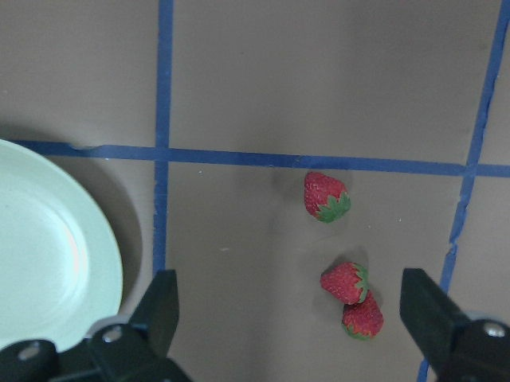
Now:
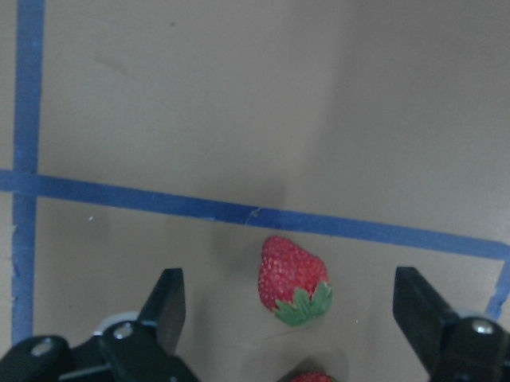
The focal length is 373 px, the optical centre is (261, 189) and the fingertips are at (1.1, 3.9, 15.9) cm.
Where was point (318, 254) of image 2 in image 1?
[339, 181]
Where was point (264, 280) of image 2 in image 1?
[308, 196]
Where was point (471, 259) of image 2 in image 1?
[439, 177]
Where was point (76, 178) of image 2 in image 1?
[191, 148]
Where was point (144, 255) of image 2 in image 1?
[233, 192]
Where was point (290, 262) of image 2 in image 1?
[323, 183]
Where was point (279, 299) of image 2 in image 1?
[319, 204]
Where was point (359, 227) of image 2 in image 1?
[363, 162]
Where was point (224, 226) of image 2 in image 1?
[279, 169]
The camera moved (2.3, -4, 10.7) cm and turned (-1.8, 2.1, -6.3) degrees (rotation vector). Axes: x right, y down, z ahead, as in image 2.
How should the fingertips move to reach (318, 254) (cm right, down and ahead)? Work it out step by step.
Same point in image 1: (339, 181)
Lens distortion: small
Corrected for the turn = (339, 181) rotated by (1.8, -2.1, 6.3) degrees = (326, 177)
Shift in y = 177 - 254 = -77 px
Pixels from centre = 177 - 189 = -12 px
Depth = (focal length * move down - pixels from centre * move ahead) / shift = (373 * (-4) - (-12) * 10.7) / (-77) = (-1492 - (-128.4)) / (-77) = -1363.6 / (-77) = 17.7 cm
Right of the camera = (x - centre x) * depth / focal length = (318 - 261) * 17.7 / 373 = 2.7 cm
Down from the camera = (y - centre y) * depth / focal length = (254 - 189) * 17.7 / 373 = 3.1 cm
From the fingertips = (right, down, depth) - fingertips = (2.7, 3.1, 17.7) - (1.1, 3.9, 15.9) = (1.6, -0.8, 1.8) cm
Would the fingertips close on that exact spot? no
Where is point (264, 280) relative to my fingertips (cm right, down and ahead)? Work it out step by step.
Same point in image 1: (308, 196)
Lens distortion: small
Corrected for the turn = (308, 196) rotated by (1.8, -2.1, 6.3) degrees = (294, 189)
Shift in y = 189 - 280 = -91 px
Pixels from centre = 189 - 189 = 0 px
Depth = (focal length * move down - pixels from centre * move ahead) / shift = (373 * (-4) - 0 * 10.7) / (-91) = (-1492 - 0) / (-91) = -1492 / (-91) = 16.4 cm
Right of the camera = (x - centre x) * depth / focal length = (264 - 261) * 16.4 / 373 = 0.1 cm
Down from the camera = (y - centre y) * depth / focal length = (280 - 189) * 16.4 / 373 = 4.0 cm
From the fingertips = (right, down, depth) - fingertips = (0.1, 4.0, 16.4) - (1.1, 3.9, 15.9) = (-1.0, 0.1, 0.5) cm
Would the fingertips close on that exact spot? yes
